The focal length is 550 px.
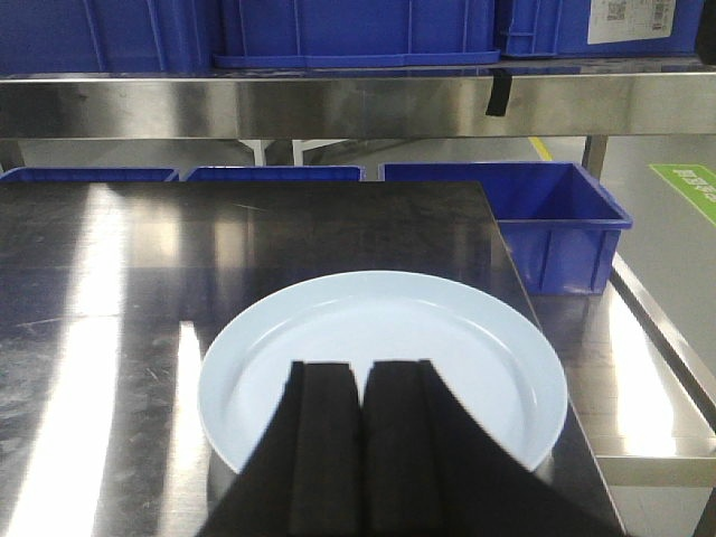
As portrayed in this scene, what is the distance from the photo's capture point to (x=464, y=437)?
3.47 inches

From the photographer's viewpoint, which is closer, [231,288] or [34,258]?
[231,288]

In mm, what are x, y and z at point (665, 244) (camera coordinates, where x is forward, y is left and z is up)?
(1973, -1081, 21)

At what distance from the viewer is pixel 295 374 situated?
0.358 ft

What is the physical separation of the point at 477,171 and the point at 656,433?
641mm

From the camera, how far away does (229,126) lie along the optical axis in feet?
1.81

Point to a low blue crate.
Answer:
(559,223)

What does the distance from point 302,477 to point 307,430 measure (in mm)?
11

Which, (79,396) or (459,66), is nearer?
(79,396)

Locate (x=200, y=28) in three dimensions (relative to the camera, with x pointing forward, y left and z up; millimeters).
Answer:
(625, 175, 248)

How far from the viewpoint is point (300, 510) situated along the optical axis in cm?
7.4

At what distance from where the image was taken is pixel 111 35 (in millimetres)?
596

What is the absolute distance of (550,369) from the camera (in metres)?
0.28

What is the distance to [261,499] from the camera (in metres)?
0.08

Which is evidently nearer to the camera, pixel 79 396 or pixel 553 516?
pixel 553 516

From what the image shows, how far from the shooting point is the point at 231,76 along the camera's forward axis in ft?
1.77

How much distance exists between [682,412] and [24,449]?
822 millimetres

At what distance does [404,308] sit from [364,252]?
0.09m
